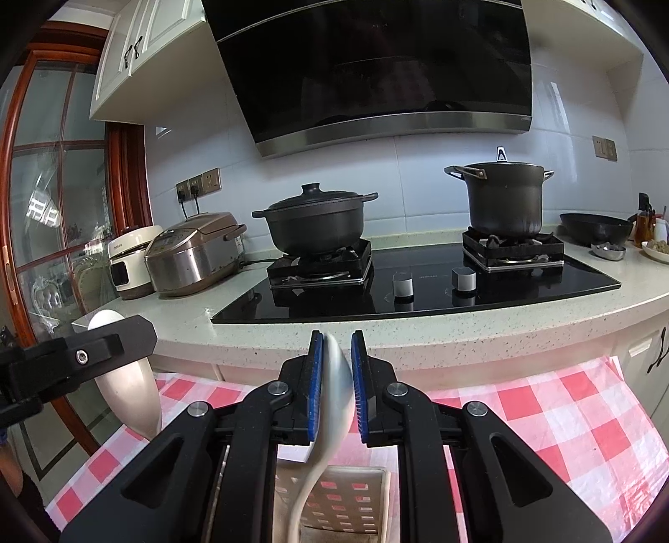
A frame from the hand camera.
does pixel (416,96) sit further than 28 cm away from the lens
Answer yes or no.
yes
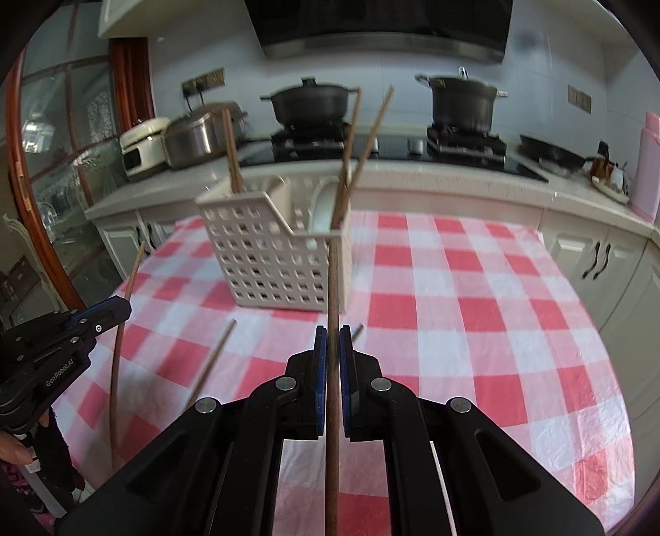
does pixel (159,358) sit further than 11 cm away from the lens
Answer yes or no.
yes
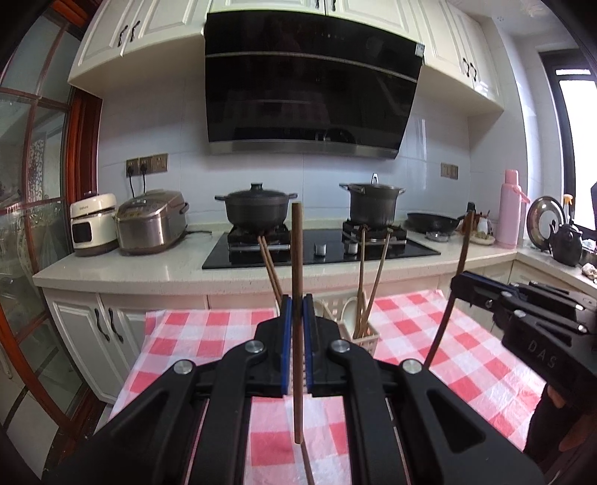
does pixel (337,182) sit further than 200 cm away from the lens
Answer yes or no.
no
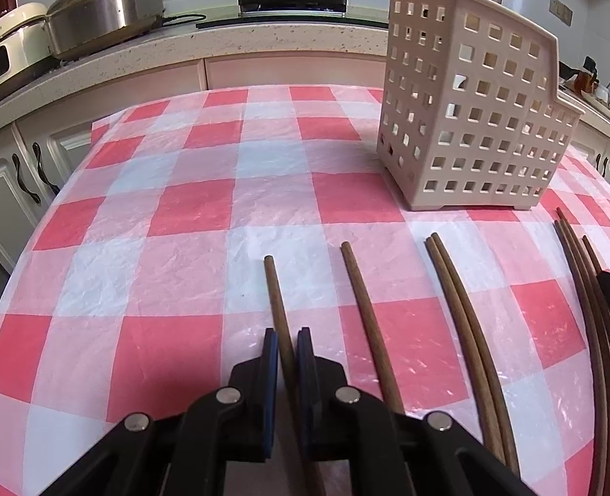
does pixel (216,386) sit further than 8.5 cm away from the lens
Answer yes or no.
yes
